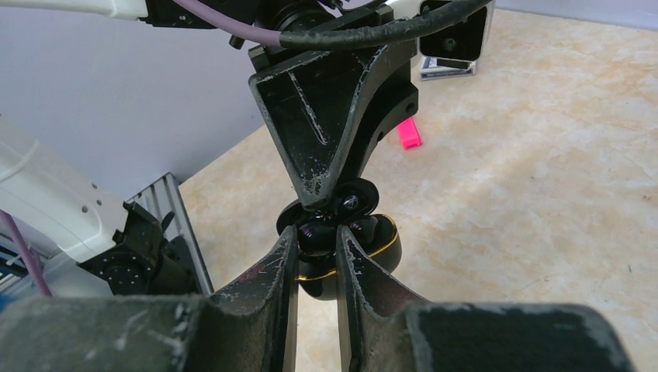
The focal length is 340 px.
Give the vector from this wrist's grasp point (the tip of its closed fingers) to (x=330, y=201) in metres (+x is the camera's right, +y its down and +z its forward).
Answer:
(0.004, -0.014, 0.014)

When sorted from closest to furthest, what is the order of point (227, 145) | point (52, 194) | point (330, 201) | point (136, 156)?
point (330, 201), point (52, 194), point (136, 156), point (227, 145)

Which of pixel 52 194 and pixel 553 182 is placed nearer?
pixel 52 194

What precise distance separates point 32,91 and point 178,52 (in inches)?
9.11

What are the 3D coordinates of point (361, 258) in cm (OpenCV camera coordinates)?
(1.0, 2.2, 10.4)

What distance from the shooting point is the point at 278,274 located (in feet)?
0.30

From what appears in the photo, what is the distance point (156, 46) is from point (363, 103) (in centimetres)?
54.7

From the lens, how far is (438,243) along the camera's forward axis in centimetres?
38.3

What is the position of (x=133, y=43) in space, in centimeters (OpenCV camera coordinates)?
(-32.9, -24.5, 55.9)

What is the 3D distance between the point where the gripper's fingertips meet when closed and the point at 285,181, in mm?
410

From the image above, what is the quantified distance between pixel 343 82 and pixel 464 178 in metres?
0.29

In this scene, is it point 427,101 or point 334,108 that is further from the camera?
point 427,101

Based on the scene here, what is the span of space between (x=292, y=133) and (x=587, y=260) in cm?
31.4

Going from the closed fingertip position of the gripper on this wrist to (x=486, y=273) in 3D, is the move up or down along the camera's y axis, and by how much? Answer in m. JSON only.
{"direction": "down", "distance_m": 0.067}

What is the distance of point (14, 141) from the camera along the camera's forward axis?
29.4 centimetres

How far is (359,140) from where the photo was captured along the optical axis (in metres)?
0.20

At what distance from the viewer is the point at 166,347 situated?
31 mm

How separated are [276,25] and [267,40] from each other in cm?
6.7

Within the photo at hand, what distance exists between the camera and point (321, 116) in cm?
18.0

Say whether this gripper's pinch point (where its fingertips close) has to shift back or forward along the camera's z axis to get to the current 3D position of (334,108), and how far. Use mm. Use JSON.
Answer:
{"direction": "forward", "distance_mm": 32}

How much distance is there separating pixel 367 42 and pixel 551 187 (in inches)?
12.42

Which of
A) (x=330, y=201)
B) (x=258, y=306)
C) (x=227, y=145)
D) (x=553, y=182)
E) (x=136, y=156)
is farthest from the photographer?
(x=227, y=145)

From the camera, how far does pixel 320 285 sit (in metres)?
0.15

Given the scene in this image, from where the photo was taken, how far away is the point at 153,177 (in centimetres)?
69.7

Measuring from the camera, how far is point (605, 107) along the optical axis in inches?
16.38

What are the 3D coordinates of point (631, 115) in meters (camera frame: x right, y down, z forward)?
(0.359, -0.086, 0.395)

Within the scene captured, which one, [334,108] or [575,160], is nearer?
[334,108]
